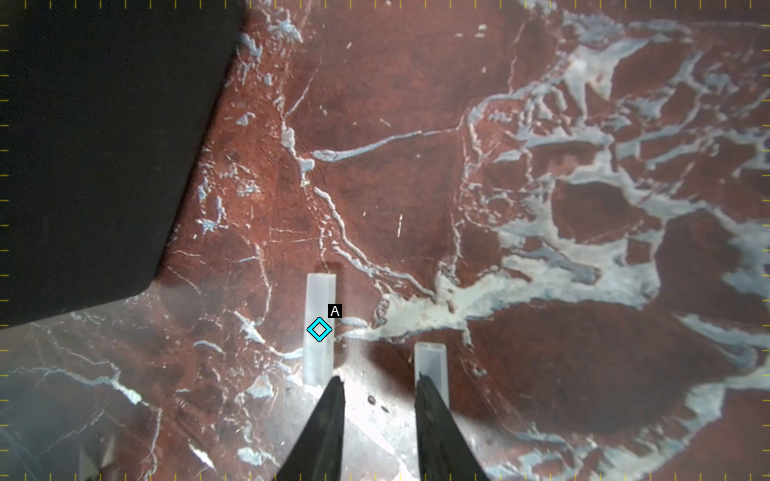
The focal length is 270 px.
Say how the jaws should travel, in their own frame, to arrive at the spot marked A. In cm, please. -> Left 2.4 cm / up 0.9 cm / forward 1.8 cm.
